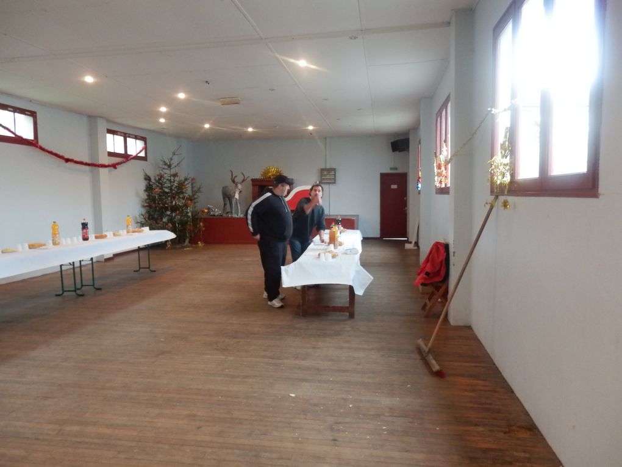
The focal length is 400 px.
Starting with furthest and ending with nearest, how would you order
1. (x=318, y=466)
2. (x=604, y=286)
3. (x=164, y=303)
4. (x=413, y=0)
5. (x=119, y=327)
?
(x=164, y=303) → (x=119, y=327) → (x=413, y=0) → (x=318, y=466) → (x=604, y=286)

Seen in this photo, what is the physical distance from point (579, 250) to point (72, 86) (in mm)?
6928

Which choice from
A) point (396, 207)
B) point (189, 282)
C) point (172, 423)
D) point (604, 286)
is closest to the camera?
point (604, 286)

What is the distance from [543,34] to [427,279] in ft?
8.90

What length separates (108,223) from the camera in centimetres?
901

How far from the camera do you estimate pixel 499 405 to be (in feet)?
8.68

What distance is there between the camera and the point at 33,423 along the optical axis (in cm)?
252

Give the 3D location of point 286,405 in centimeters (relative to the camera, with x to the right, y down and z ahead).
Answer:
(-17, 115, 271)

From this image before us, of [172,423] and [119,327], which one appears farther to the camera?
[119,327]

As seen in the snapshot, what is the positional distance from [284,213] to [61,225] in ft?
18.0

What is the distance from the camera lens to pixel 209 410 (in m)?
2.64

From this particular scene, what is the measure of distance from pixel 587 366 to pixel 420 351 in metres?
1.85

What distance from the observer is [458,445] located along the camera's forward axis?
2238mm

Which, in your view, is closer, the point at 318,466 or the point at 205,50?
the point at 318,466

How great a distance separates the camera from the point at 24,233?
7.08 meters

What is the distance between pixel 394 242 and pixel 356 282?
742 cm

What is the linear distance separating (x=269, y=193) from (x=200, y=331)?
1.74 m

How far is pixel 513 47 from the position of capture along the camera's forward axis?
2.90 meters

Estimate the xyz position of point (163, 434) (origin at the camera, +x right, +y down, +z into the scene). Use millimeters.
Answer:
(-872, 1188, 2393)

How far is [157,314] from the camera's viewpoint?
4809 millimetres

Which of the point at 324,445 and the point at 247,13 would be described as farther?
the point at 247,13

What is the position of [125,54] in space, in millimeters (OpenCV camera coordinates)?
(-2212, -2135, 4812)

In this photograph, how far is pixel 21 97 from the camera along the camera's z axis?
685cm
